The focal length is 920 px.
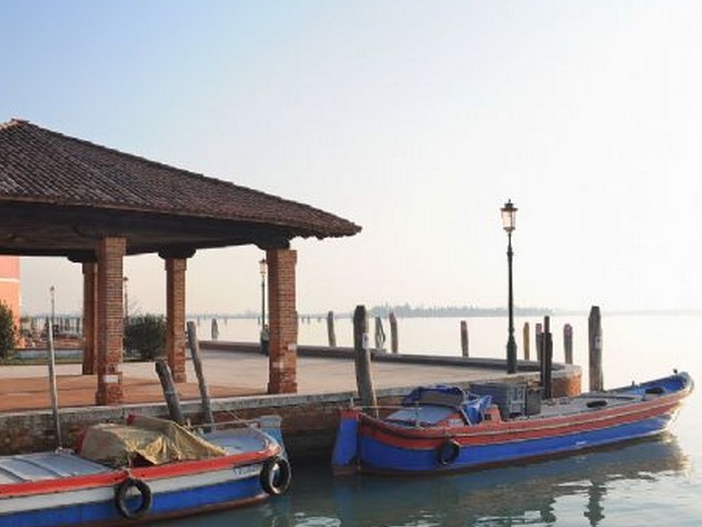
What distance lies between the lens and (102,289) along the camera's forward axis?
1852cm

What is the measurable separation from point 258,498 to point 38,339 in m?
32.9

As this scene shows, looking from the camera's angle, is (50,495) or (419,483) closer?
(50,495)

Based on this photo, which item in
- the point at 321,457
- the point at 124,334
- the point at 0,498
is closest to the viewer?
the point at 0,498

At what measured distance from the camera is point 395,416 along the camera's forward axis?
1916 centimetres

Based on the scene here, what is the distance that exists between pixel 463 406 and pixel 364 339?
2.52 meters

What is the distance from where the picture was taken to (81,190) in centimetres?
1782

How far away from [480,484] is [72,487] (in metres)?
8.27

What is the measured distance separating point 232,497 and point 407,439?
416 cm

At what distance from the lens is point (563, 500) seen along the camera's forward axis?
54.6ft

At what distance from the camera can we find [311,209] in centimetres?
2278

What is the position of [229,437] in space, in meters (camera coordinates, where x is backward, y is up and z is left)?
(-16.81, -3.19, 2.24)

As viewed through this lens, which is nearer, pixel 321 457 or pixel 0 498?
pixel 0 498

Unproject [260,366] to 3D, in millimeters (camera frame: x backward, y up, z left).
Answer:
(-32037, -3589, 3166)

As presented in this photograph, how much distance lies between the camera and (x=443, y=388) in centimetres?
1964

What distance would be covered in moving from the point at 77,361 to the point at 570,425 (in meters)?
20.3

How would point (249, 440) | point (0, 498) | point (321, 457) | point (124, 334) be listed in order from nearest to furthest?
point (0, 498), point (249, 440), point (321, 457), point (124, 334)

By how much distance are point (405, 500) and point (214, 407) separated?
4358 mm

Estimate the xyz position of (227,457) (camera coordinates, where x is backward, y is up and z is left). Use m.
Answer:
(-15.31, -3.24, 2.07)

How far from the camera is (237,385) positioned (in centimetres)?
2332

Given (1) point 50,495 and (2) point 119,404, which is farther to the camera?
(2) point 119,404

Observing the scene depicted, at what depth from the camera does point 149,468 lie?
47.1 feet

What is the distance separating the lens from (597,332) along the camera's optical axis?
28615 mm
